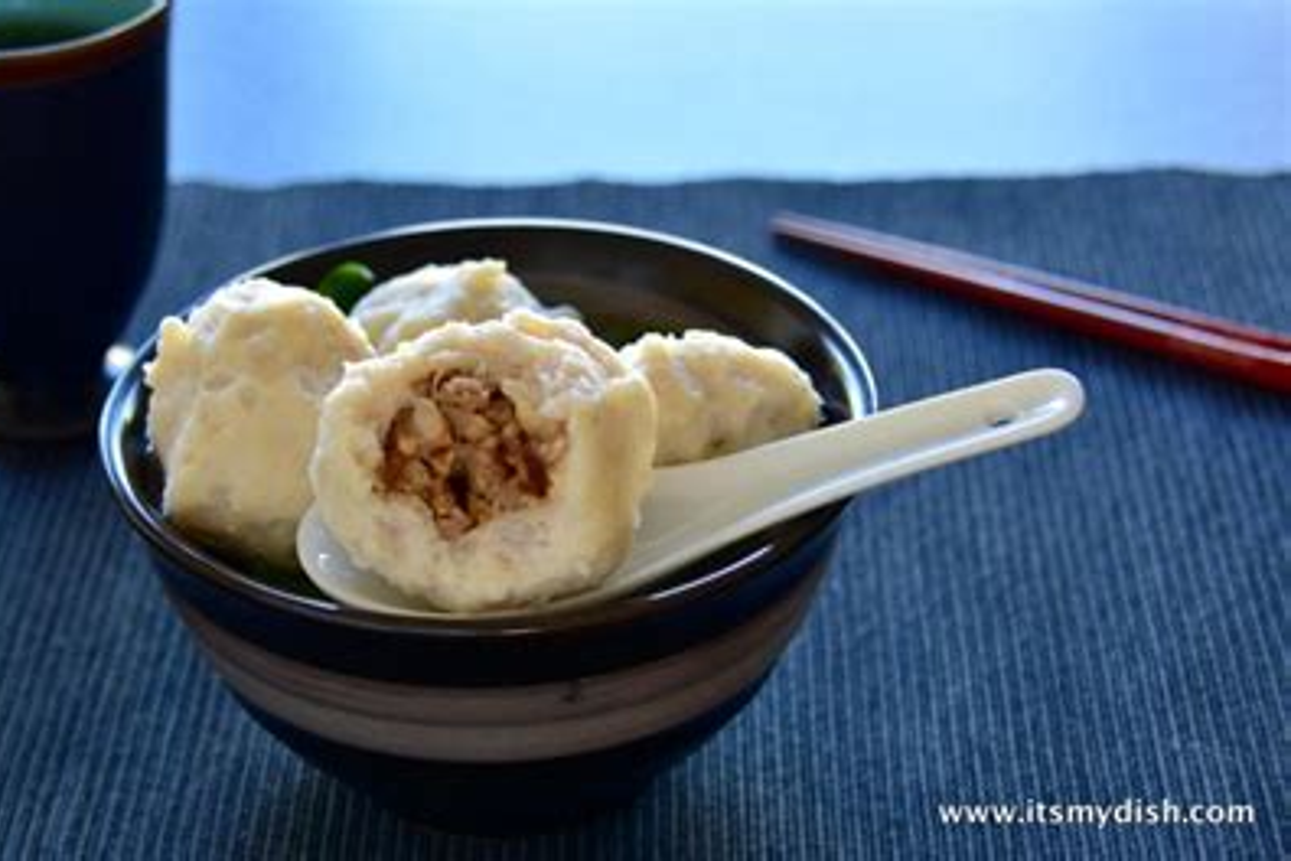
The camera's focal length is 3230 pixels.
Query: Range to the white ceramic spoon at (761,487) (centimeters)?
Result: ~54.0 cm
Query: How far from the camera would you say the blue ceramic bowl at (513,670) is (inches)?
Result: ~20.1 in
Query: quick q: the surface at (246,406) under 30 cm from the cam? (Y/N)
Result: N
